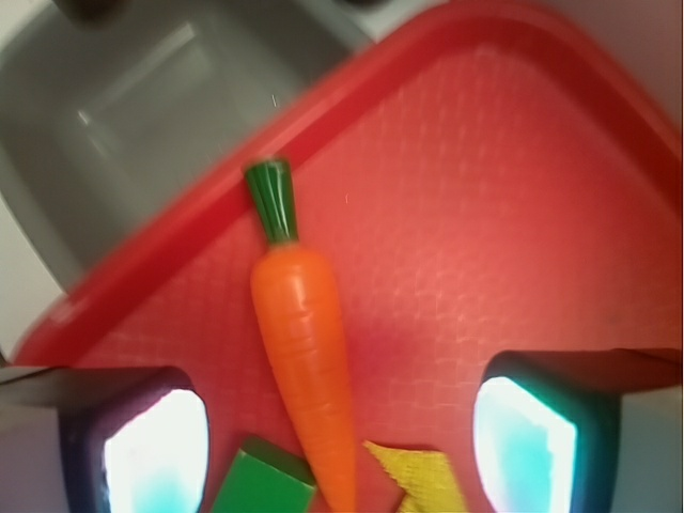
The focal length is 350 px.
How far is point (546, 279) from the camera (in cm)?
13.3
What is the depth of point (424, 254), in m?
0.135
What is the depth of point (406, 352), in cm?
13.0
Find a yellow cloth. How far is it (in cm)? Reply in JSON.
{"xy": [423, 472], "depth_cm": 12.4}
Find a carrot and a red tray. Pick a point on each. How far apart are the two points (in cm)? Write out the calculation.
Carrot: pixel (293, 278), depth ≈ 11.5 cm
Red tray: pixel (487, 176), depth ≈ 13.9 cm
Offset in the image plane ≈ 8.5 cm
Depth offset = 13.9 - 11.5 = 2.4 cm
Distance = sqrt(offset in the image plane^2 + depth offset^2) = sqrt(8.5^2 + 2.4^2) = 8.8 cm
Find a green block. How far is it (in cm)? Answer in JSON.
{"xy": [267, 480], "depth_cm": 11.9}
